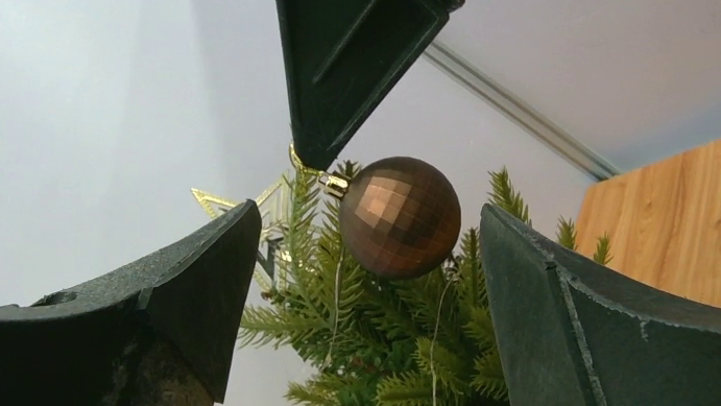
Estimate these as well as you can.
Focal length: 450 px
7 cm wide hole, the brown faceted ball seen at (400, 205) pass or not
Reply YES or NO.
YES
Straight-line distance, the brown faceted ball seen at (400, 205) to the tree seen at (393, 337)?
75 mm
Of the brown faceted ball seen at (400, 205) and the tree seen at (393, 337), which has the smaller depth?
the brown faceted ball
